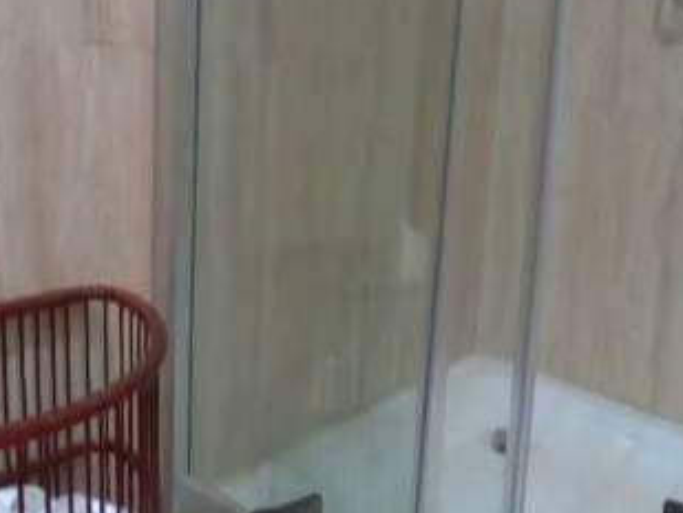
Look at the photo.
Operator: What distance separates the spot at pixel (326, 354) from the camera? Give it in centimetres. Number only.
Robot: 82.0
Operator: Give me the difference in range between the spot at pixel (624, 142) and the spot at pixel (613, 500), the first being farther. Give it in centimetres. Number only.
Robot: 19.8
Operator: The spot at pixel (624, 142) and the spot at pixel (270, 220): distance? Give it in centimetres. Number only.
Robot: 80.4
